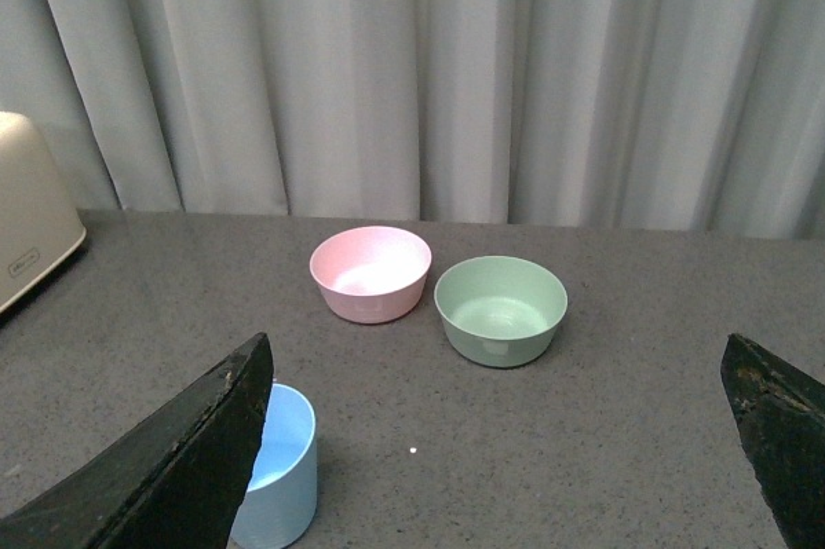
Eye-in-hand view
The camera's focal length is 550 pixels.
gap fingertips the blue cup	277 millimeters
